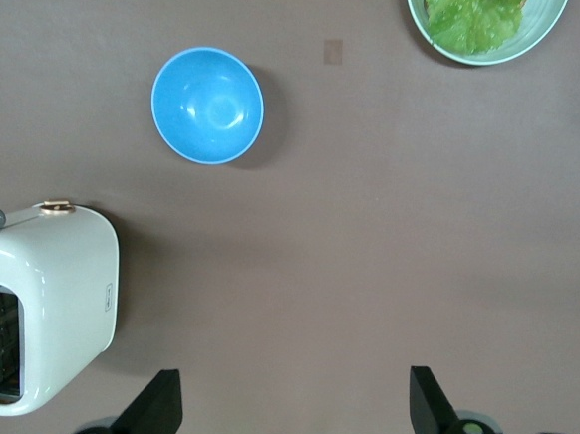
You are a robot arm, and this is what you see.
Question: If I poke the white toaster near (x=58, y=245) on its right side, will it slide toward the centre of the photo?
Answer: No

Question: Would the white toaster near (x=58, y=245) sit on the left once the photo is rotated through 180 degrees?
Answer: No

